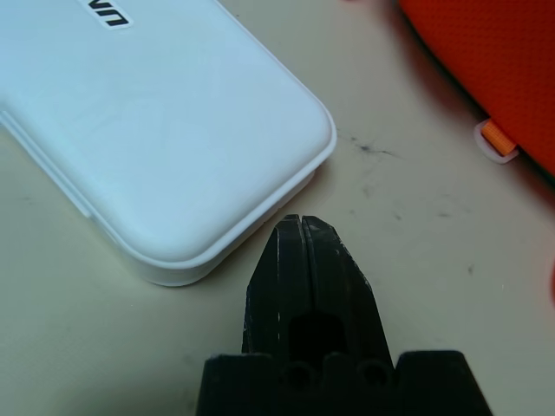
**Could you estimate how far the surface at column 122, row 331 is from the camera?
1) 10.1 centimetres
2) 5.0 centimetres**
1

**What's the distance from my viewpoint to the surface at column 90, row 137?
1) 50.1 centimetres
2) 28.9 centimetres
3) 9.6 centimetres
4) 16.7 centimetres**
3

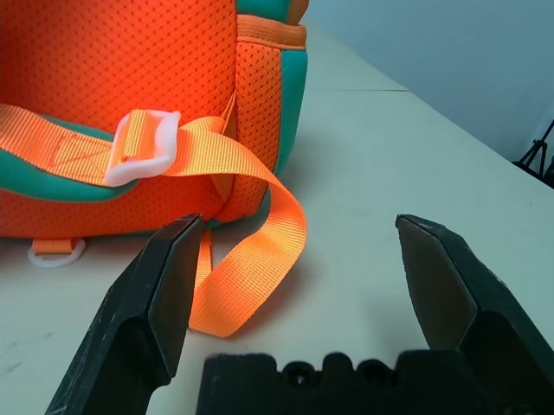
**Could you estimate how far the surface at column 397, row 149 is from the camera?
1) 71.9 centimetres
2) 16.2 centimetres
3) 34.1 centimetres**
3

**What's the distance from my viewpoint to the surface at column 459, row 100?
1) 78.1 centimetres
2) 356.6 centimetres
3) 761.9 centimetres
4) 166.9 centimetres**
4

